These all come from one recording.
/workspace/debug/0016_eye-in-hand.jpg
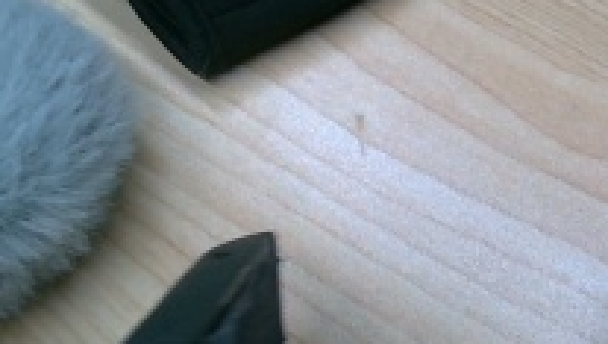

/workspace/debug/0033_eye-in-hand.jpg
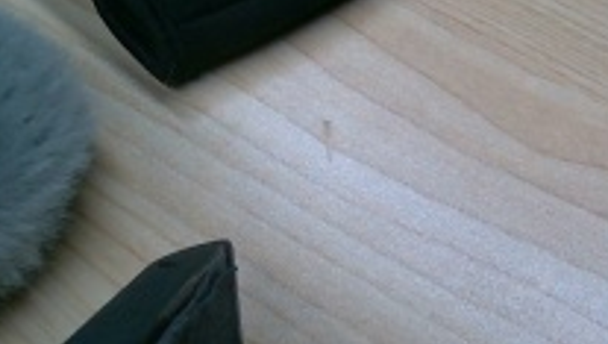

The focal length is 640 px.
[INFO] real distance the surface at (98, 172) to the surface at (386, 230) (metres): 0.057
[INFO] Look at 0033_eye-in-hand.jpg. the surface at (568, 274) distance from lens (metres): 0.104
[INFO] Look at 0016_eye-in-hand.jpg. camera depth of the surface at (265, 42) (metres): 0.140
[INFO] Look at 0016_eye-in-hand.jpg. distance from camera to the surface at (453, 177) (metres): 0.120
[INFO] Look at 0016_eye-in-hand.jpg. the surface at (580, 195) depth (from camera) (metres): 0.114
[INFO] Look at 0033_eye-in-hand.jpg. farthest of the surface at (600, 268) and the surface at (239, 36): surface at (239, 36)
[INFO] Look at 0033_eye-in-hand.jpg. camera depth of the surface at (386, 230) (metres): 0.115
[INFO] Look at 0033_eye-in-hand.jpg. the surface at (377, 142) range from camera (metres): 0.126
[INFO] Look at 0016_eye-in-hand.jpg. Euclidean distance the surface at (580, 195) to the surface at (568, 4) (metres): 0.050
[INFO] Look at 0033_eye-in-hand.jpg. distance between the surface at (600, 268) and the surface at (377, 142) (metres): 0.049
